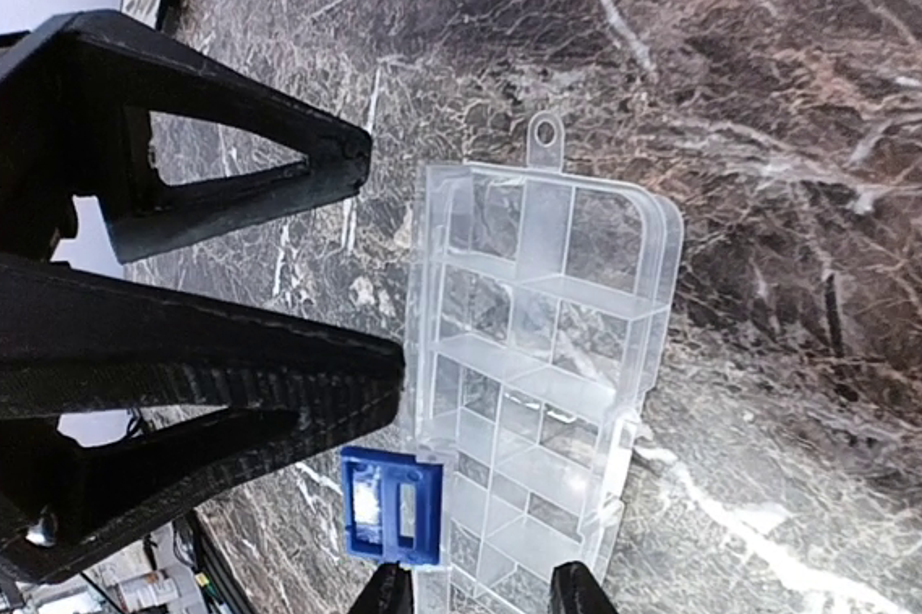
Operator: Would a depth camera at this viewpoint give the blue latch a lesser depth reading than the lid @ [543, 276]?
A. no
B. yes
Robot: B.
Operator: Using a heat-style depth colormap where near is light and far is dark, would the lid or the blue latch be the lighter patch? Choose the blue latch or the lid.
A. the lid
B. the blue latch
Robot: B.
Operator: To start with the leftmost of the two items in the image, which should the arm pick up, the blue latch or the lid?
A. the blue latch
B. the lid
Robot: A.
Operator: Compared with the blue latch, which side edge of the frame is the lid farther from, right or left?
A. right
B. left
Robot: B.
